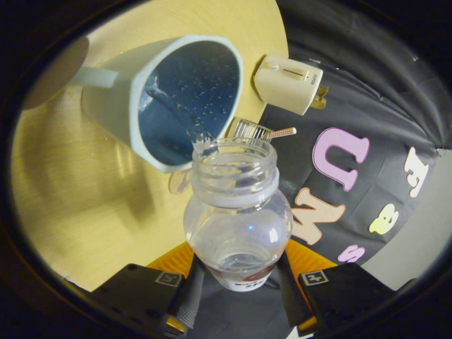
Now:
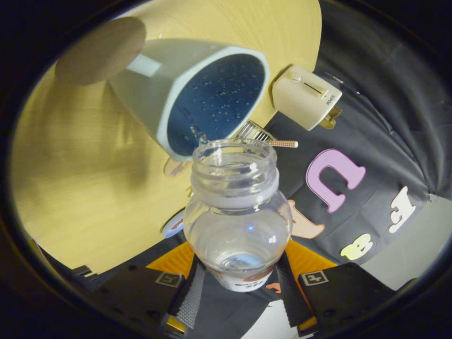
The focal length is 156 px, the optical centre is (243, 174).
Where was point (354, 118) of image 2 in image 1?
[342, 93]
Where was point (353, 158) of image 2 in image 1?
[354, 131]
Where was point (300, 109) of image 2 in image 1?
[287, 95]
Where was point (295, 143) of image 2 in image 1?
[293, 130]
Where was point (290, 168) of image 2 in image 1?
[295, 156]
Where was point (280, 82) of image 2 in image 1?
[259, 73]
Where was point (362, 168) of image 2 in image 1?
[365, 140]
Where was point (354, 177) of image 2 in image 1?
[360, 150]
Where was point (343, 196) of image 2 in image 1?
[355, 171]
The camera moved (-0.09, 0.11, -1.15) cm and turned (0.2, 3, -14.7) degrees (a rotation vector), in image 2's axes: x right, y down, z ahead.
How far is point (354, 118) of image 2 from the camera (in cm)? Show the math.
In image 1: (342, 93)
Lens distortion: too large to triangulate
Depth by eye ≈ 65.6 cm
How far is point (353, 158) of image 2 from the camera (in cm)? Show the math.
In image 1: (354, 131)
Lens distortion: too large to triangulate
Depth by eye ≈ 69.6 cm
